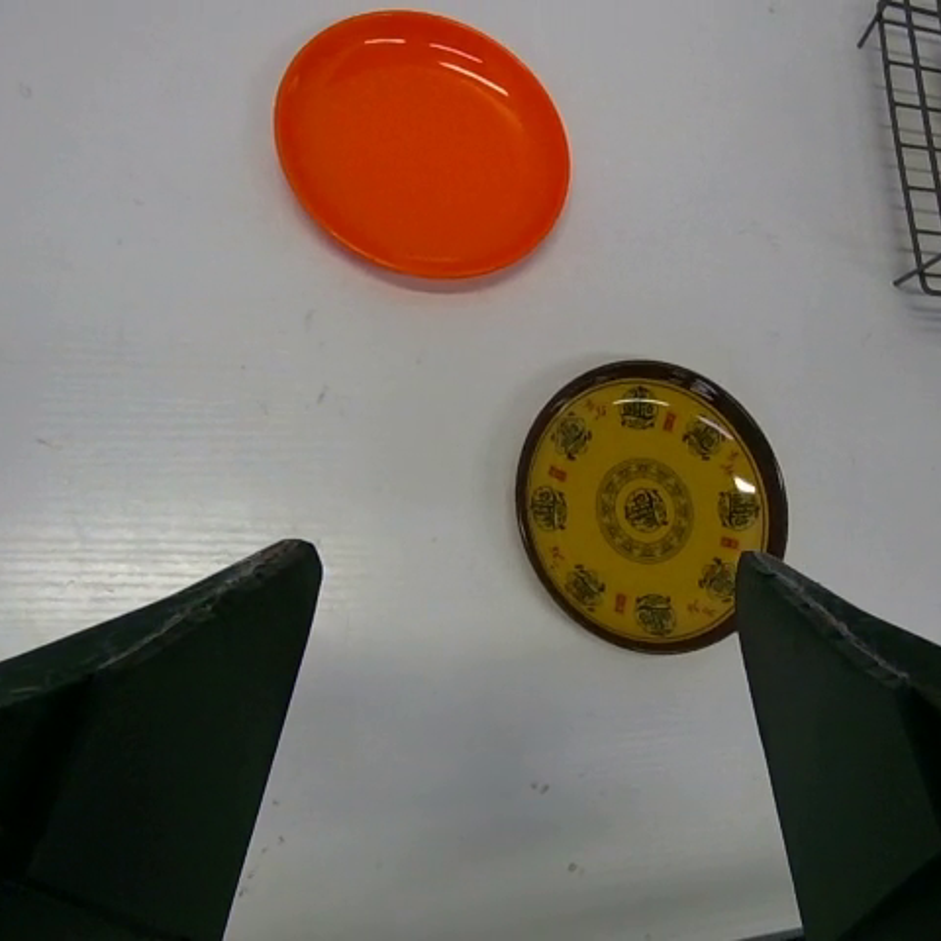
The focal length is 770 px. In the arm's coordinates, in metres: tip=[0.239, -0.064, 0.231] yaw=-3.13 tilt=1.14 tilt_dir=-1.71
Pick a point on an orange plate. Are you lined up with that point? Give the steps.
Orange plate: at (424, 151)
Spot straight below the gripper: (391, 619)
Gap right in the image ≈ 0.002 m
Gap up in the image ≈ 0.240 m
Image right, in the arm's axes = (cos(yaw), sin(yaw)) = (cos(-3.13), sin(-3.13)) = (-1.000, -0.012)
Image up, in the arm's axes = (-sin(yaw), cos(yaw)) = (0.012, -1.000)
Move = gap right × image right + gap up × image up = 0.002 × (-1.000, -0.012) + 0.240 × (0.012, -1.000) = (0.001, -0.240) m
New position = tip + move = (0.239, -0.064) + (0.001, -0.240) = (0.240, -0.304) m
Distance to move = √(0.001² + (-0.240)²) = 0.240 m
Lined up (within 0.02 m)? 0.240 ≥ 0.02, so no
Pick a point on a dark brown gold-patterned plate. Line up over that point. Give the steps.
Dark brown gold-patterned plate: at (651, 481)
Spot straight below the gripper: (391, 619)
Gap right in the image ≈ 0.130 m
Gap up in the image ≈ 0.075 m
Image right, in the arm's axes = (cos(yaw), sin(yaw)) = (cos(-3.13), sin(-3.13)) = (-1.000, -0.012)
Image up, in the arm's axes = (-sin(yaw), cos(yaw)) = (0.012, -1.000)
Move = gap right × image right + gap up × image up = 0.130 × (-1.000, -0.012) + 0.075 × (0.012, -1.000) = (-0.129, -0.077) m
New position = tip + move = (0.239, -0.064) + (-0.129, -0.077) = (0.110, -0.141) m
Distance to move = √((-0.129)² + (-0.077)²) = 0.150 m
Lined up before the move (within 0.02 m)? 0.150 ≥ 0.02, so no
